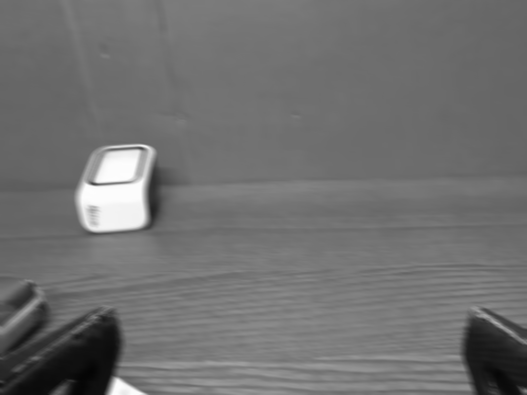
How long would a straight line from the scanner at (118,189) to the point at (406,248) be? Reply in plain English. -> Roughly 38.7 cm in a straight line.
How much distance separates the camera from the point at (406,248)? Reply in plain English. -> I'd say 42.8 cm.
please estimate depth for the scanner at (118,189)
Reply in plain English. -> Close to 49.7 cm.
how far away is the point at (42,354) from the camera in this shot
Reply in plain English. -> I'd say 7.1 cm.
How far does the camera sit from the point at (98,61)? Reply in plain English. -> Roughly 57.8 cm.
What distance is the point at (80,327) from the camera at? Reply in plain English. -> Around 8.2 cm.
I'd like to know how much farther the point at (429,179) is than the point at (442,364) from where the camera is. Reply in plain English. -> Depth difference is 33.4 cm.
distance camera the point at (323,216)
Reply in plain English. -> Around 51.4 cm.
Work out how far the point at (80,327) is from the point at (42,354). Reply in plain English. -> Best guess: 1.1 cm.
